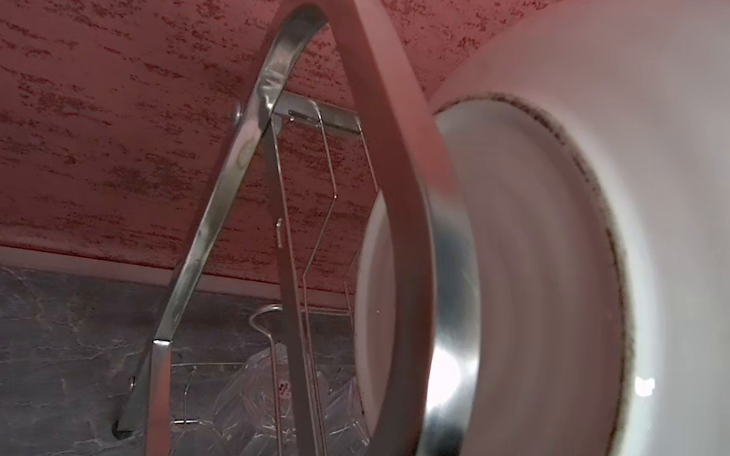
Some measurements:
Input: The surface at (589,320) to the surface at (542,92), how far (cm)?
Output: roughly 5.1 centimetres
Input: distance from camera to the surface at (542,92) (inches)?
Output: roughly 4.6 inches
